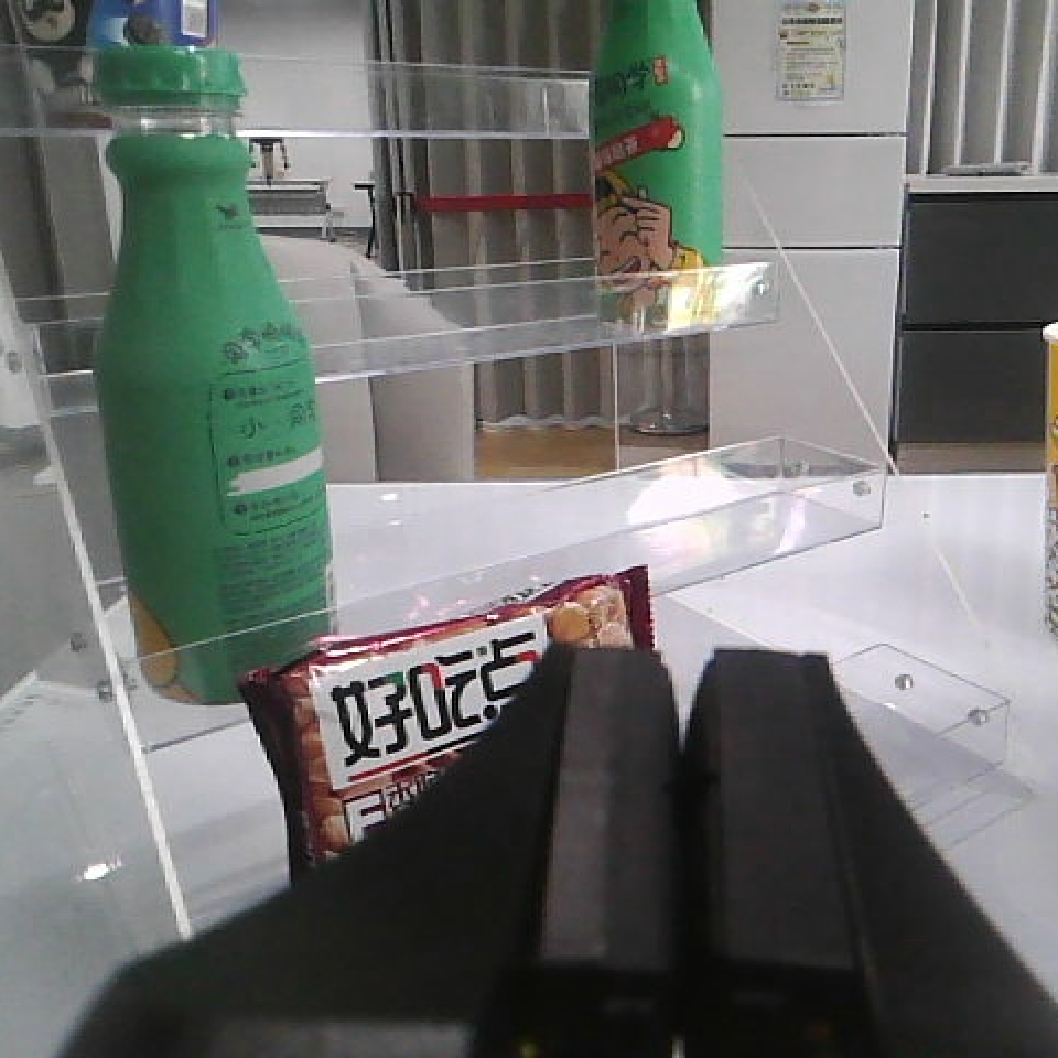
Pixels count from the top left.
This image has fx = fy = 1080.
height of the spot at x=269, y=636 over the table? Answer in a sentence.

Its height is 12.4cm.

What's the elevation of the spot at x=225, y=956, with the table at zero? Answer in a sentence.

It's 22.7cm up.

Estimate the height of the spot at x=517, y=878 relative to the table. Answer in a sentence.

It's 22.4cm up.

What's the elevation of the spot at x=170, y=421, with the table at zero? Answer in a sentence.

Its height is 19.4cm.

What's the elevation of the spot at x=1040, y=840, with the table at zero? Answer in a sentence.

It's 0.0cm up.

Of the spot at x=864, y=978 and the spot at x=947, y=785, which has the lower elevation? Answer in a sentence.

The spot at x=947, y=785 is lower.

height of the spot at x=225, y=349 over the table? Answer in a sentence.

It's 21.4cm up.

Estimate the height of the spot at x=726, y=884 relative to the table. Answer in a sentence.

It's 22.2cm up.

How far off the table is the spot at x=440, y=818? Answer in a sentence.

It's 22.4cm up.

